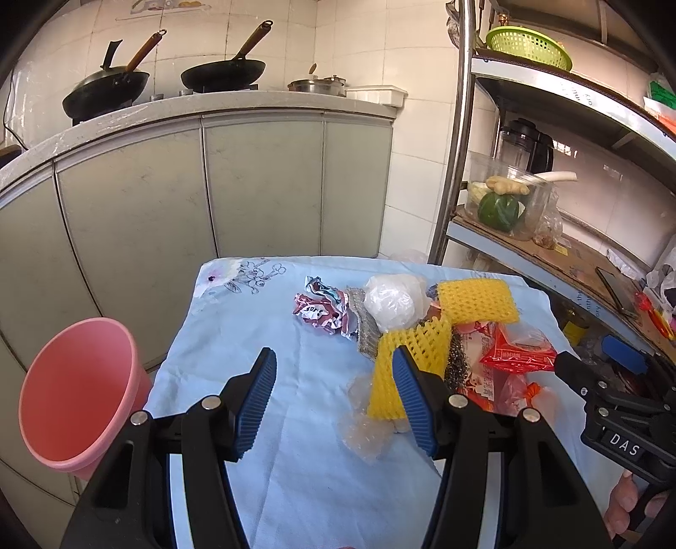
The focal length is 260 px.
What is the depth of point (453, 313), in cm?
22.3
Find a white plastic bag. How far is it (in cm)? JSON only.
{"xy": [395, 300], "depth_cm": 21.5}
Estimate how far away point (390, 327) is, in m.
0.222
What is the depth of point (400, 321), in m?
0.217
